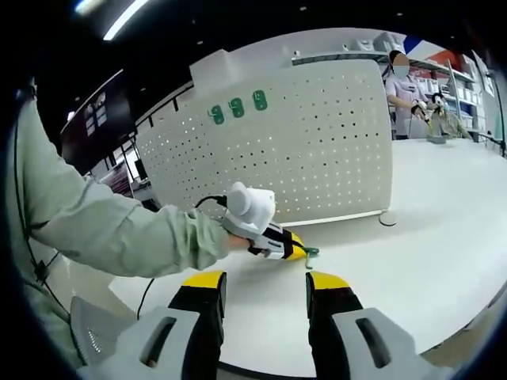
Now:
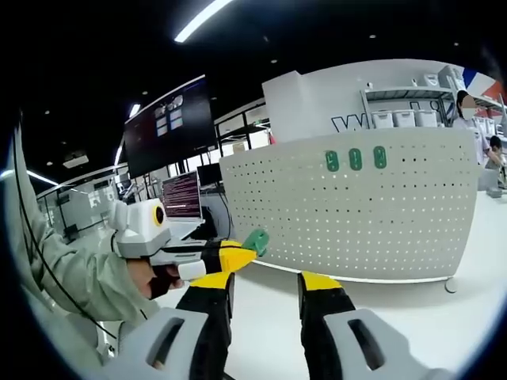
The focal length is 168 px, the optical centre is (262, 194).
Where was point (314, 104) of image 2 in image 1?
[241, 78]
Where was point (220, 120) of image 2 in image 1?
[152, 110]
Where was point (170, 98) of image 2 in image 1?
[96, 97]
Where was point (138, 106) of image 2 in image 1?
[72, 113]
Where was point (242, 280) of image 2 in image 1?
hidden
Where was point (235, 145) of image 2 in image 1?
hidden
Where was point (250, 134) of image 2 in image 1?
hidden
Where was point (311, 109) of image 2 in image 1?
hidden
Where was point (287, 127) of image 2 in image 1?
hidden
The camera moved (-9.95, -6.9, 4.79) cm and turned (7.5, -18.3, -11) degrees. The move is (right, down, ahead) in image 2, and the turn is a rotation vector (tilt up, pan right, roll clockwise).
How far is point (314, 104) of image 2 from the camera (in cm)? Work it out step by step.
Match in image 1: (241, 78)
Lens distortion: too large to triangulate
Depth by eye ≈ 247.4 cm
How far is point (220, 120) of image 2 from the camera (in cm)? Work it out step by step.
Match in image 1: (152, 110)
Lens distortion: too large to triangulate
Depth by eye ≈ 432.5 cm
